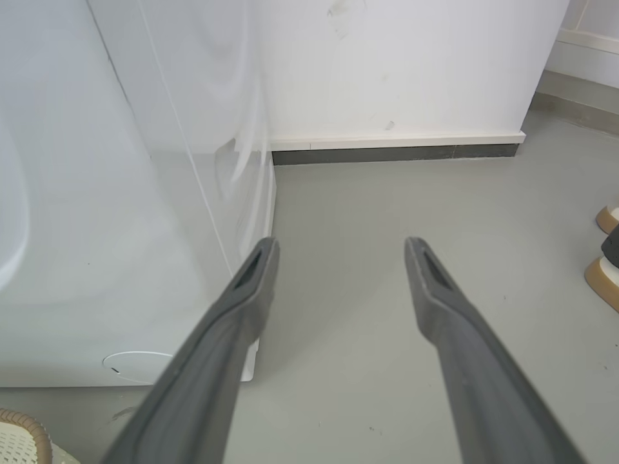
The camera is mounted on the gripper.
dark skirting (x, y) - <396, 153>
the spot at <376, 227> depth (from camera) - 703 mm
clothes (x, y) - no clothes in view
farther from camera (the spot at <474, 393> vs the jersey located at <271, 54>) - not in the image
